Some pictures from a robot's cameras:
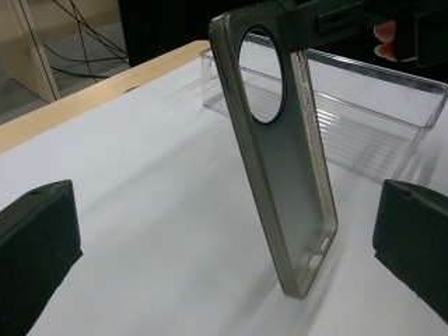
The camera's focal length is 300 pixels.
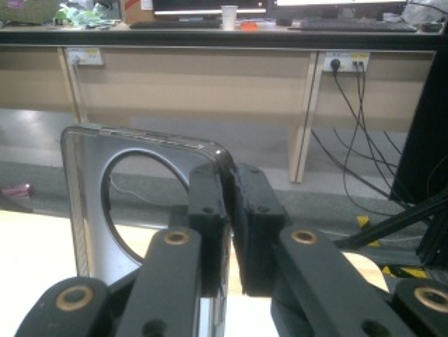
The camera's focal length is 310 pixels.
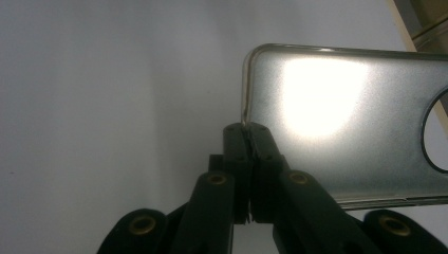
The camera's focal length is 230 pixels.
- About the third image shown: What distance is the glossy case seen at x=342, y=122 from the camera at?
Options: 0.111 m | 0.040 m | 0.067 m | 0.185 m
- 0.111 m
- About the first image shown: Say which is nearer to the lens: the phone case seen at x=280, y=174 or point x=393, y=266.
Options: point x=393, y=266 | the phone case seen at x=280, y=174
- point x=393, y=266
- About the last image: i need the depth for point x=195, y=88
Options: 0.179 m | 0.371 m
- 0.179 m
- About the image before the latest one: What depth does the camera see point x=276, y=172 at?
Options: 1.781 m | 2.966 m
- 1.781 m
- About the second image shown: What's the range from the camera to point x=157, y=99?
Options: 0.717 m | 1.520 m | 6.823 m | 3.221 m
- 1.520 m
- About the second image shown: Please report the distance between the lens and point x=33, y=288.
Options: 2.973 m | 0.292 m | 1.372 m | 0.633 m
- 0.292 m
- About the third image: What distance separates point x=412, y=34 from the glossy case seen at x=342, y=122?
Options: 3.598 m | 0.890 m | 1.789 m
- 1.789 m
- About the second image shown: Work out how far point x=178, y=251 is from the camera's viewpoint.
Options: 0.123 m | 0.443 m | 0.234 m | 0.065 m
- 0.065 m
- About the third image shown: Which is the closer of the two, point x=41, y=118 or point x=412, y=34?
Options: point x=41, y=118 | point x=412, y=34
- point x=41, y=118
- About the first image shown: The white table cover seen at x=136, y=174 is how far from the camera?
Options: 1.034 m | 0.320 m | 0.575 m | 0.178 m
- 0.320 m
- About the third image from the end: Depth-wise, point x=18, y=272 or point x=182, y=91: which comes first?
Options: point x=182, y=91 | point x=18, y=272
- point x=18, y=272
